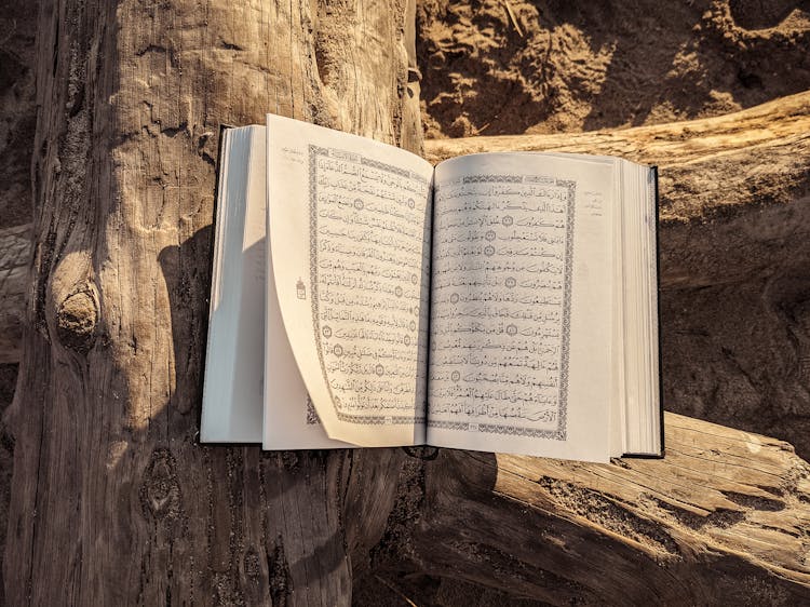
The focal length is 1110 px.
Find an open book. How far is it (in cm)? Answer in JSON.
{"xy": [431, 297], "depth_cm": 75.7}
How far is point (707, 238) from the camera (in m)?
0.923
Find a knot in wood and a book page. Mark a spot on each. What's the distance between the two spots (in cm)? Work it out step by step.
Knot in wood: at (161, 487), depth ≈ 71.1 cm
Book page: at (354, 277), depth ≈ 71.5 cm
Difference in the image plane ≈ 18.2 cm
Depth difference = 71.5 − 71.1 = 0.4 cm
Distance = √(difference in the image plane² + depth difference²) = √(18.2² + 0.4²) = 18.2 cm
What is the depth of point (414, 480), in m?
0.846
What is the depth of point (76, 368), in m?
0.740
